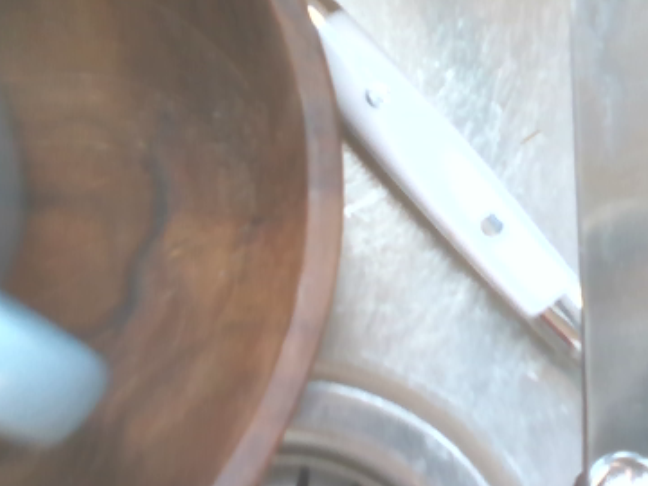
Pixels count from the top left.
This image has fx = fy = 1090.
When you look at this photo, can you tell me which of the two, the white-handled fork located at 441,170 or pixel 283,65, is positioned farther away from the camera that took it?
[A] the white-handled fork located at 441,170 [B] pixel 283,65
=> [A]
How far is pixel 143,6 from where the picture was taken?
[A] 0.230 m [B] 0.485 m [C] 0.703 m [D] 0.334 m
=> [A]
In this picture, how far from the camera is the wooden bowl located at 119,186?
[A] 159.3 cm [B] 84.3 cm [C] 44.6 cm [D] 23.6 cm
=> [D]
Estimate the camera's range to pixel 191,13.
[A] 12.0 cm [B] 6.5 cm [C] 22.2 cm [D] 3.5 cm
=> [C]
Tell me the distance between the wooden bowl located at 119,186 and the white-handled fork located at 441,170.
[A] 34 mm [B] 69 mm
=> [B]
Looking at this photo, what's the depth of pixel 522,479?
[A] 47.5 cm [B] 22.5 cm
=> [B]
